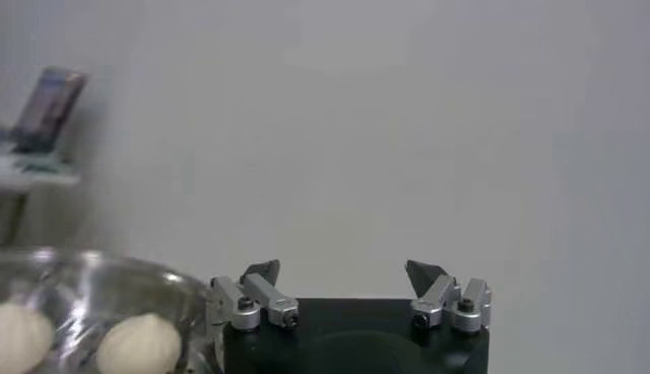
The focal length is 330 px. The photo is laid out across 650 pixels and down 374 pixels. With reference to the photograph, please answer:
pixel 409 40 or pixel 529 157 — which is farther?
pixel 409 40

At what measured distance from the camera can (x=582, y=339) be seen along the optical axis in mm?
332

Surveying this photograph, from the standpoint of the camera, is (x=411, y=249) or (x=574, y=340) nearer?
(x=574, y=340)

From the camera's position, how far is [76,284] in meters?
0.394

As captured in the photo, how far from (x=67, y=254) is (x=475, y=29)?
22.76 inches

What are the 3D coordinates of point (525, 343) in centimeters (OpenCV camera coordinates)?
(20.8, 16.3, 34.7)

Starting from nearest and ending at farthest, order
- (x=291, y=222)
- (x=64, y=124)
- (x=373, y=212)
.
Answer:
1. (x=373, y=212)
2. (x=291, y=222)
3. (x=64, y=124)

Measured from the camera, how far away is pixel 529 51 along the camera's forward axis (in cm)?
40.0

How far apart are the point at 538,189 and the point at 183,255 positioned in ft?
2.153

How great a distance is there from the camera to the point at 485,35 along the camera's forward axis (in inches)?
16.92

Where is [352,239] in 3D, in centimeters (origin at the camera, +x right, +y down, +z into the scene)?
(3.5, 7.4, 48.3)

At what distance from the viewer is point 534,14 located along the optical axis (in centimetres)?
40.5

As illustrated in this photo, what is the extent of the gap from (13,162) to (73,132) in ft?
1.187

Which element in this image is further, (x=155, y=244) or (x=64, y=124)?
(x=64, y=124)

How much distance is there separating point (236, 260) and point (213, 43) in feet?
1.655

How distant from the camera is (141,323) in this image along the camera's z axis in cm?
33.6

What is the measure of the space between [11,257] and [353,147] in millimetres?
428

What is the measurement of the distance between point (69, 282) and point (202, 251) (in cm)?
29.0

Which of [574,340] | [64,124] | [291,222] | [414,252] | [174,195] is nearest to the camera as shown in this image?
[574,340]

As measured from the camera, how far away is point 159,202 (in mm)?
783

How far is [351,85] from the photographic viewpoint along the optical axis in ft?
1.756

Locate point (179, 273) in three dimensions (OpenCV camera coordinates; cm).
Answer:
(-18.5, 10.5, 40.9)

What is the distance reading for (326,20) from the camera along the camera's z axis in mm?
594
